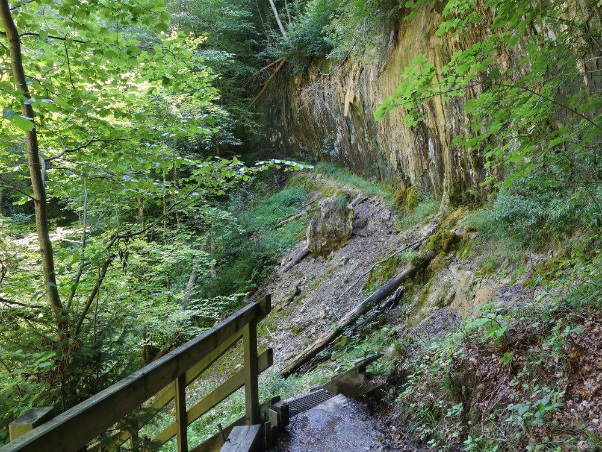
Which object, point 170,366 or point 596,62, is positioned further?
point 596,62

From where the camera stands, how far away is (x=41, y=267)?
408 cm

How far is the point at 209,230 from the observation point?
12.9 meters

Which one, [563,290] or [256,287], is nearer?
[563,290]

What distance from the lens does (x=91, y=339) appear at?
2684 millimetres

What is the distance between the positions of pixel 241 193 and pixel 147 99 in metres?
7.13

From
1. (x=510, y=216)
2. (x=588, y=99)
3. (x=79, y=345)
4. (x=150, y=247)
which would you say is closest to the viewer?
(x=79, y=345)

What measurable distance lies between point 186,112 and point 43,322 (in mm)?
8804

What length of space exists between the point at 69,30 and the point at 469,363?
5089mm

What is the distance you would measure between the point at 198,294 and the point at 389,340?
26.9 ft

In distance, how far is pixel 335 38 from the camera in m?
10.9

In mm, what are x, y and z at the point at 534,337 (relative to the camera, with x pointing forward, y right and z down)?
(3154, 2037, 975)

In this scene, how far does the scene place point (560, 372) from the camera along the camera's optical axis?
2.73 metres

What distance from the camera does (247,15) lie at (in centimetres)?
1639

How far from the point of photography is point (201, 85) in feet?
16.4

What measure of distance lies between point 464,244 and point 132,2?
5818 millimetres

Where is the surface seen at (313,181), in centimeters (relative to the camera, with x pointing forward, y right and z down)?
(1495, 54, -183)

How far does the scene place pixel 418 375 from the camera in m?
3.80

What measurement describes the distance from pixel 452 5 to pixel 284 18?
16249mm

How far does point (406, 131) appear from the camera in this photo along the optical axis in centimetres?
881

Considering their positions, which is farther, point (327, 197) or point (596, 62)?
point (327, 197)

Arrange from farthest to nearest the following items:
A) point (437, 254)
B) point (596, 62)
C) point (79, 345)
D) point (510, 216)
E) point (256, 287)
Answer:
point (256, 287) → point (437, 254) → point (510, 216) → point (596, 62) → point (79, 345)

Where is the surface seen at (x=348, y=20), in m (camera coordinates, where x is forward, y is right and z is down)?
(8.34, 1.11, -4.75)
